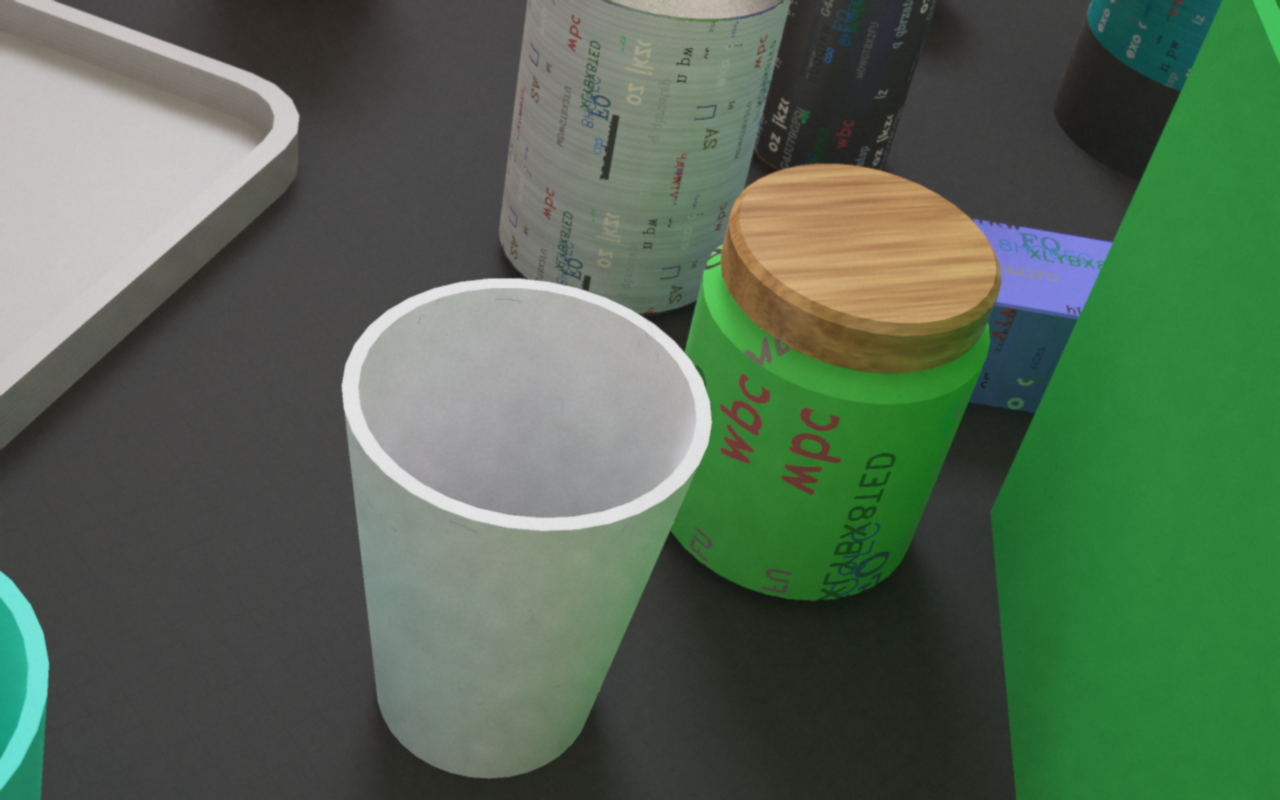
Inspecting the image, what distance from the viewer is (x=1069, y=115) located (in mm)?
606

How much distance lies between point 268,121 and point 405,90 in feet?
0.205

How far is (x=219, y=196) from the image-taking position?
0.464 metres

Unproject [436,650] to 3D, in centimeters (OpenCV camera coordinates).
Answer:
(-4.1, 5.1, 31.3)

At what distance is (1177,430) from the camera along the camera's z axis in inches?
12.27

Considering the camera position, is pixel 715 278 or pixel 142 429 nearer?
pixel 715 278

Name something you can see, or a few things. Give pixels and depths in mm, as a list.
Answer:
- jar (831, 375): 350 mm

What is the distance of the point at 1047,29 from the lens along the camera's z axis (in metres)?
0.675

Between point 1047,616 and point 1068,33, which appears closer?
point 1047,616

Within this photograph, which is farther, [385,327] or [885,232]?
[885,232]

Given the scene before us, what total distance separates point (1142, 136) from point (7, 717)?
460mm

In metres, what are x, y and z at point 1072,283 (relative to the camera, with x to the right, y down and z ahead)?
(0.130, -0.035, 0.463)

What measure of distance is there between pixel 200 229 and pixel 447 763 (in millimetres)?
192

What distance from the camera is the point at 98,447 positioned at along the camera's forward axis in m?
0.404

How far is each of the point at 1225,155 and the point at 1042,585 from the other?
117mm

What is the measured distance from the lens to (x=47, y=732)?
1.113 ft

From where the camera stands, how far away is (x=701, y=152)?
1.439 ft

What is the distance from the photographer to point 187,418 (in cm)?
41.7
